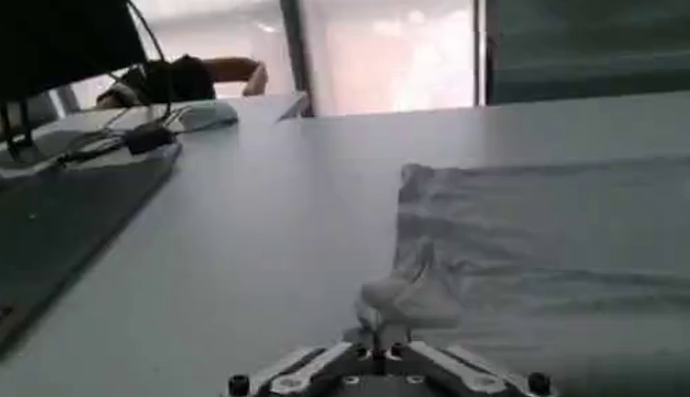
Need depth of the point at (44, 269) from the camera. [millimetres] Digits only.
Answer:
390
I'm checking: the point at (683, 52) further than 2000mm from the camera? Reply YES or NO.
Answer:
NO
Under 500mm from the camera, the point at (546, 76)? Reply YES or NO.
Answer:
NO
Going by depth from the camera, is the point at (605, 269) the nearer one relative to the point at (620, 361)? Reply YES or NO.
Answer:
NO
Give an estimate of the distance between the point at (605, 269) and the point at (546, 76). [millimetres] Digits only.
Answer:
919
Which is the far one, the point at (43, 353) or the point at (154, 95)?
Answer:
point at (154, 95)
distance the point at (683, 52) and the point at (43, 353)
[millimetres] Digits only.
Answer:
1285
